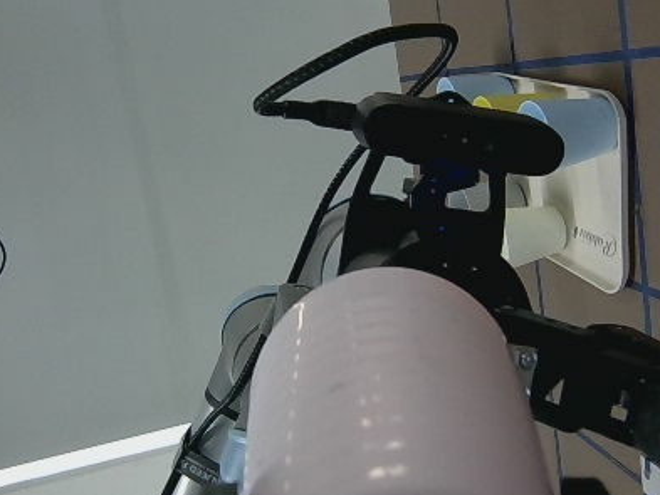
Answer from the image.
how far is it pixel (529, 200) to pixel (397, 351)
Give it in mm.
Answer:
895 mm.
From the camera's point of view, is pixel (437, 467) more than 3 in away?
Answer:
Yes.
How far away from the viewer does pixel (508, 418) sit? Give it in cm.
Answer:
14.6 cm.
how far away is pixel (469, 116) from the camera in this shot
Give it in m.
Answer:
0.317 m.
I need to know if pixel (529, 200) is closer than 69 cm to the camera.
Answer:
No.
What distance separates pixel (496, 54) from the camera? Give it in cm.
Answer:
101.9 cm.
